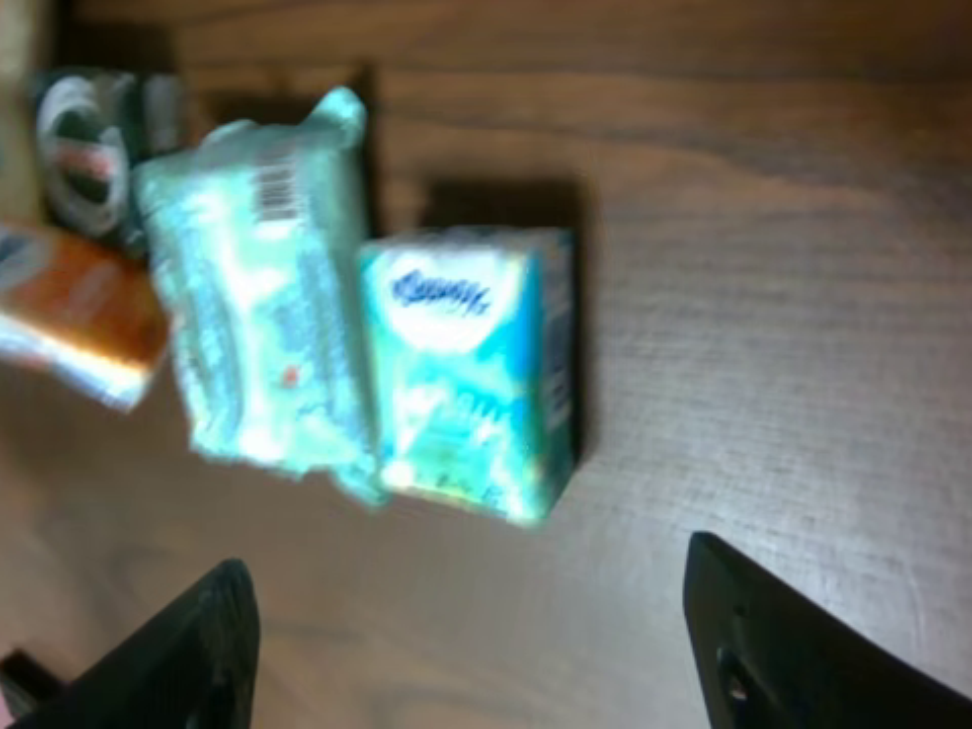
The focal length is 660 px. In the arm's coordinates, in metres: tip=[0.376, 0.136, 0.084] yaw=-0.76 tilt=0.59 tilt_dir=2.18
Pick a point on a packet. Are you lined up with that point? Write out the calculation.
Packet: pixel (37, 300)
Where the gripper would land: (659, 399)
Error right in the picture ≈ -0.196 m
Error up in the picture ≈ 0.013 m
Picture right, in the arm's axes = (cos(yaw), sin(yaw)) = (cos(-0.76), sin(-0.76)) = (0.725, -0.689)
Picture up, in the arm's axes = (-sin(yaw), cos(yaw)) = (0.689, 0.725)
Move = error right · picture right + error up · picture up = -0.196 · (0.725, -0.689) + 0.013 · (0.689, 0.725) = (-0.133, 0.144) m
Goal = tip + move = (0.376, 0.136) + (-0.133, 0.144) = (0.243, 0.280) m
Distance to move = √((-0.133)² + 0.144²) = 0.196 m
Lined up (within 0.02 m)? 0.196 ≥ 0.02, so no
